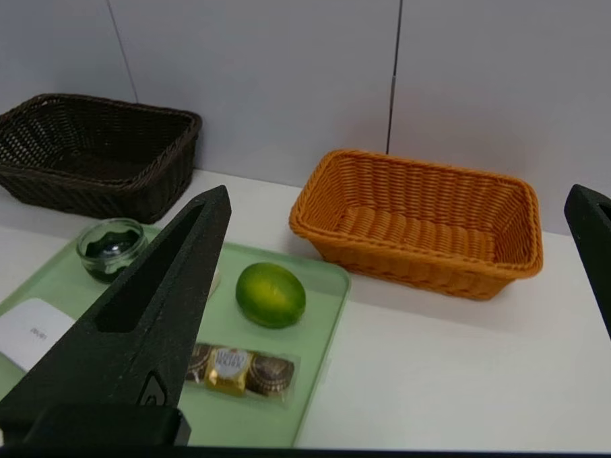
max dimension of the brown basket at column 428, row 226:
288 millimeters.
